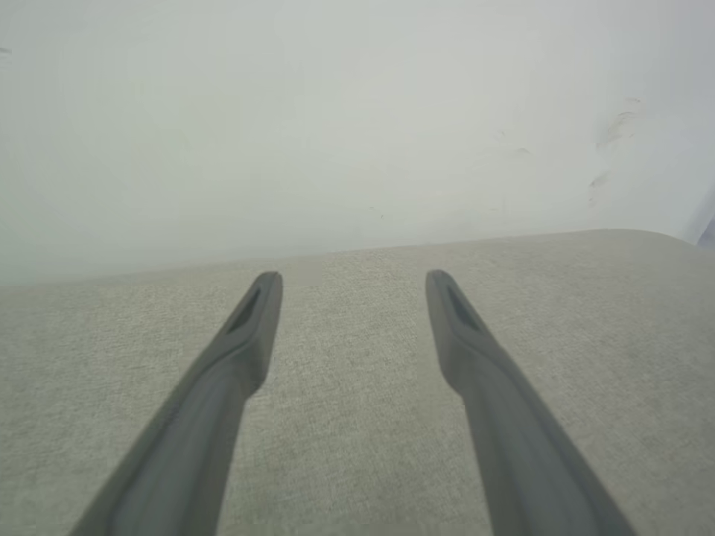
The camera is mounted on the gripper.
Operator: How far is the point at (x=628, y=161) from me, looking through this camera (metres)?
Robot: 0.654
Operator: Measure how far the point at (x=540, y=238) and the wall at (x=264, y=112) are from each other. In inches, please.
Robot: 14.4
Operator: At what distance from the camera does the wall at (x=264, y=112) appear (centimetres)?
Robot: 41.5
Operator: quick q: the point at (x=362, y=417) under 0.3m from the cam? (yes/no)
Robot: Yes
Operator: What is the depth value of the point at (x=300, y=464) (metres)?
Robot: 0.173
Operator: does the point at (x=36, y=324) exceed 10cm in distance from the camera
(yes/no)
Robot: Yes
